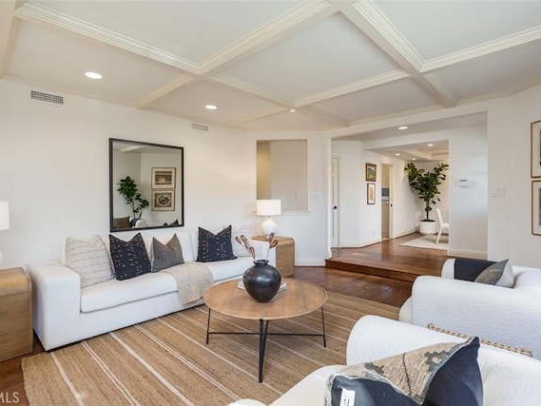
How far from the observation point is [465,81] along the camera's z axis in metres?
3.12

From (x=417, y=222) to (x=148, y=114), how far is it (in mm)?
8637

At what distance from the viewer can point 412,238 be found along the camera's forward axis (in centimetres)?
796

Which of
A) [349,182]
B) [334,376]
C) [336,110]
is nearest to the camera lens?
[334,376]

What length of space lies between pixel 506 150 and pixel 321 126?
8.46 ft

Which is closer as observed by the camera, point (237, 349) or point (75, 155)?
point (237, 349)

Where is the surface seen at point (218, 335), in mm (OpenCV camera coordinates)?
(-483, 1220, 2690)

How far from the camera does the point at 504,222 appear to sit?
3.66 metres

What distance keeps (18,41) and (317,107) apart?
10.2 ft

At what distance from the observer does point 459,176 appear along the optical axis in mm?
5868

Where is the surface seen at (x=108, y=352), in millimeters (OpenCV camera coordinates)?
(-1330, 1228, 2399)

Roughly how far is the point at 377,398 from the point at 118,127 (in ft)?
13.1

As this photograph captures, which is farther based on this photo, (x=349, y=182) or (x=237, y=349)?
(x=349, y=182)

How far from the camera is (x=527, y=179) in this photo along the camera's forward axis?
11.1 feet

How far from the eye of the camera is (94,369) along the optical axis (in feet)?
7.08

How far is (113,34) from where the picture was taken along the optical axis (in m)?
2.21

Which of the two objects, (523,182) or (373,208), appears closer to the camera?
(523,182)

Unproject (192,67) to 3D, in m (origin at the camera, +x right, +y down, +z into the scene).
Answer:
(-0.73, -1.27, 2.72)

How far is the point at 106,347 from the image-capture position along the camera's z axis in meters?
2.48

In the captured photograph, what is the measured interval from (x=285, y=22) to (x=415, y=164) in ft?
28.1

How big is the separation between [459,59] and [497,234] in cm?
236

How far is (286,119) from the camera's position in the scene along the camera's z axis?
4574 millimetres

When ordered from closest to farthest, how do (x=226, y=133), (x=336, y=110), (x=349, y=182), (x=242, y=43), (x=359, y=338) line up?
(x=359, y=338)
(x=242, y=43)
(x=336, y=110)
(x=226, y=133)
(x=349, y=182)
